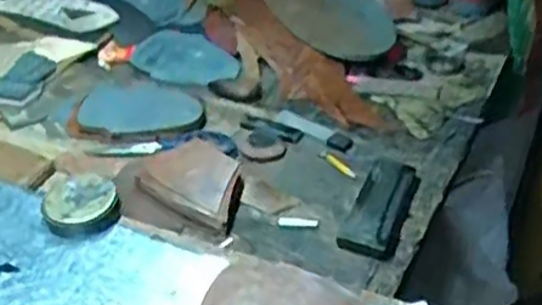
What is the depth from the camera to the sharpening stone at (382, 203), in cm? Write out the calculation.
Edge pixels: (396, 161), (362, 255)
Actual size across the line of sight ≈ 11.1 cm
Size in pixels = sqrt((396 - 362)^2 + (255 - 161)^2) = 100 px
Focal length ≈ 730 px
Depth = focal length * actual size / size in pixels = 730 * 11.1 / 100 = 81.0 cm
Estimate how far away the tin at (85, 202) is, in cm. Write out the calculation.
Edge pixels: (41, 206), (121, 206)
Actual size across the line of sight ≈ 8.4 cm
Size in pixels = 121 - 41 = 80 px
Depth = focal length * actual size / size in pixels = 730 * 8.4 / 80 = 76.7 cm
